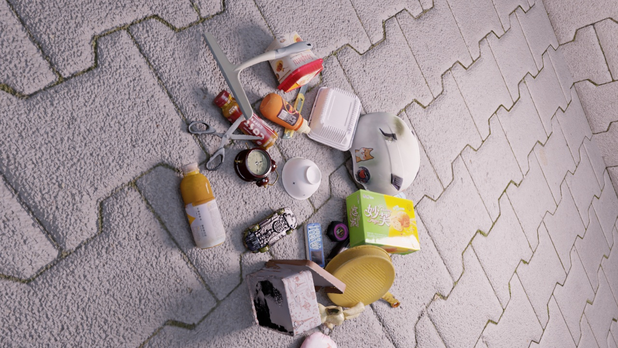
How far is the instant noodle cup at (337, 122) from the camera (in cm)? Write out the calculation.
Edges: (342, 89), (326, 145)
Actual size ≈ 16.4 cm
Size in pixels = √((342 − 326)² + (145 − 89)²) = 58 px
Focal length ≈ 440 px
Depth = focal length × actual size / size in pixels = 440 × 16.4 / 58 = 124.4 cm
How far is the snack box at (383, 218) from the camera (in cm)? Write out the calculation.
Edges: (347, 223), (416, 223)
Actual size ≈ 19.8 cm
Size in pixels = 416 − 347 = 69 px
Depth = focal length × actual size / size in pixels = 440 × 19.8 / 69 = 126.3 cm
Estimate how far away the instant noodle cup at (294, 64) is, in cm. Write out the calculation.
Edges: (284, 34), (305, 84)
Actual size ≈ 14.4 cm
Size in pixels = √((305 − 284)² + (84 − 34)²) = 54 px
Depth = focal length × actual size / size in pixels = 440 × 14.4 / 54 = 117.3 cm
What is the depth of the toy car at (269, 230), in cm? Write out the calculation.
Edges: (244, 246), (294, 215)
Actual size ≈ 14.5 cm
Size in pixels = √((294 − 244)² + (246 − 215)²) = 59 px
Depth = focal length × actual size / size in pixels = 440 × 14.5 / 59 = 108.1 cm
